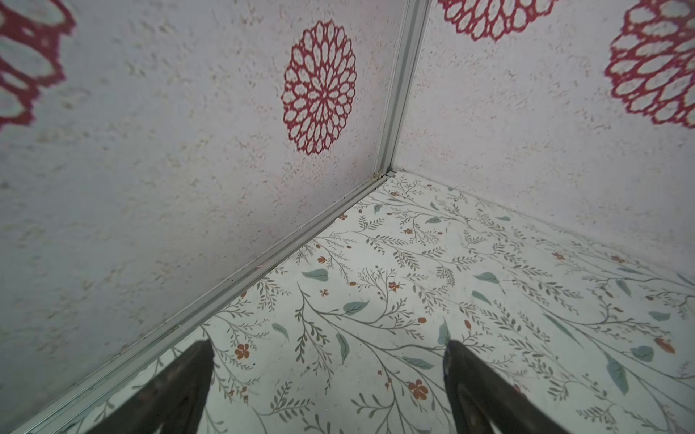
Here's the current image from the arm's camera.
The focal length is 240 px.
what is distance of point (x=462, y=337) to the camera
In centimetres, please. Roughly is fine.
Roughly 9 cm.
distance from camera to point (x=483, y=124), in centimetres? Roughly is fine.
Roughly 46 cm.
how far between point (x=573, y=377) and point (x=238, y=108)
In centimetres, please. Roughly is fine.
Roughly 42 cm.
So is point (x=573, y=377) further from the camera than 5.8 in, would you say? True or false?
True.
